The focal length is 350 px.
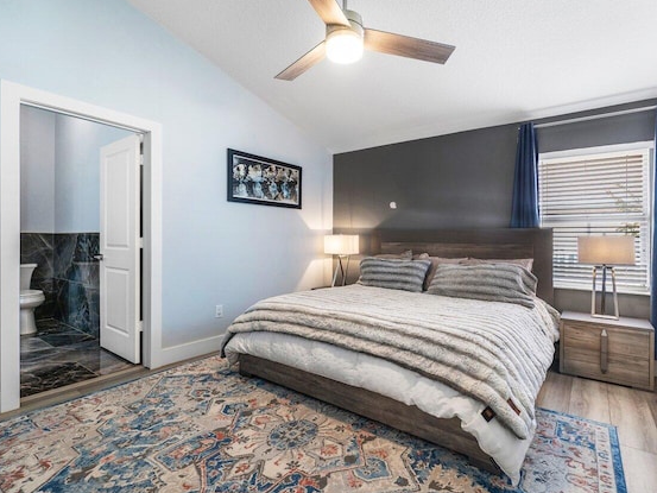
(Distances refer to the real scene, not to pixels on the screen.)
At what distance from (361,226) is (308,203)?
0.79 meters

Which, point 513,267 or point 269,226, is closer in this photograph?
point 513,267

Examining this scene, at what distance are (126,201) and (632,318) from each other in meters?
4.61

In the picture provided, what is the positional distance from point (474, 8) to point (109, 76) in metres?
2.82

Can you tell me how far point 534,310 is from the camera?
2.64 meters

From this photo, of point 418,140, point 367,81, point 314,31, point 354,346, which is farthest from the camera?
point 418,140

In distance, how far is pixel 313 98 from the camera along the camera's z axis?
150 inches

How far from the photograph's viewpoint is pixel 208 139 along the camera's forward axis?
3567 millimetres

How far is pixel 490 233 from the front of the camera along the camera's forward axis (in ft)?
11.8

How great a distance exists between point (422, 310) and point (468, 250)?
162 centimetres

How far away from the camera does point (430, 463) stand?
1740 mm

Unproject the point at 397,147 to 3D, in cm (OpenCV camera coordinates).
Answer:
(89, -126, 440)

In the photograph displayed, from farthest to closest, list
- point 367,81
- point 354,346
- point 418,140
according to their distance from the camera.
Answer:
point 418,140 > point 367,81 > point 354,346

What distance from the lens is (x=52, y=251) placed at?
4898 mm

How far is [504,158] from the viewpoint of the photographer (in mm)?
3563

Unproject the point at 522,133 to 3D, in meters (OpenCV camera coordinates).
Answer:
(1.93, -1.12, 3.38)

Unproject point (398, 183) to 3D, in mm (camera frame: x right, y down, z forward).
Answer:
(896, -798, 4382)

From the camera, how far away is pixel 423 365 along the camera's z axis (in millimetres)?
1798

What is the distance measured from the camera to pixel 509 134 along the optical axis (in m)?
3.53

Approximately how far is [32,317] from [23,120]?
8.29 ft

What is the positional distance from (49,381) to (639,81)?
210 inches

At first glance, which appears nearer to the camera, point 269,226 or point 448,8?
point 448,8
